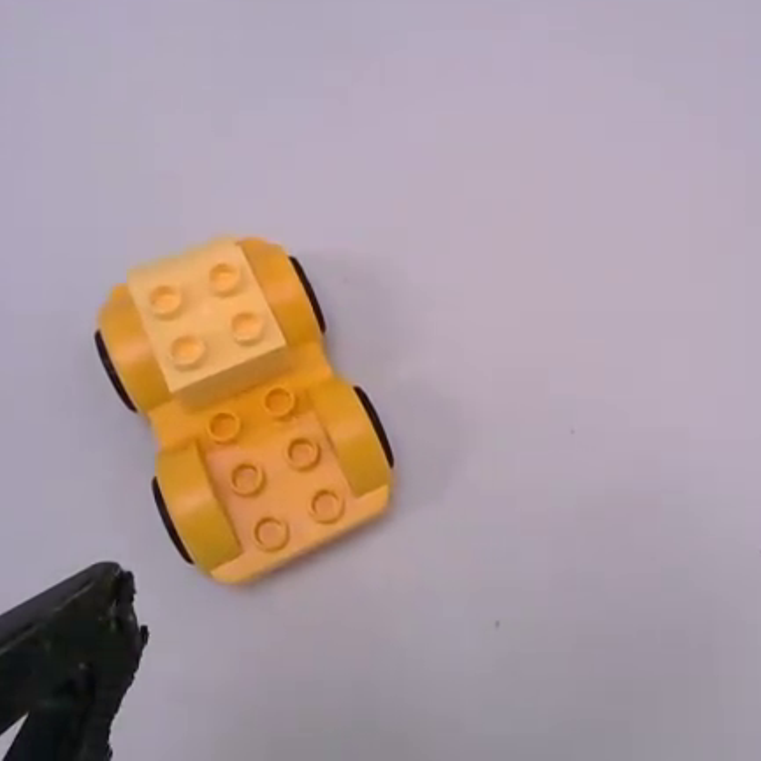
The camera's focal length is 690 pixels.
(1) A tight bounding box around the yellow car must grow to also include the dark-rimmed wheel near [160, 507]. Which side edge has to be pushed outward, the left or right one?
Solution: left
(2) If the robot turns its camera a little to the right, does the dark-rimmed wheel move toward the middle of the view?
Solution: no
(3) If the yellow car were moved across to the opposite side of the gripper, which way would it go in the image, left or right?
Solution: right
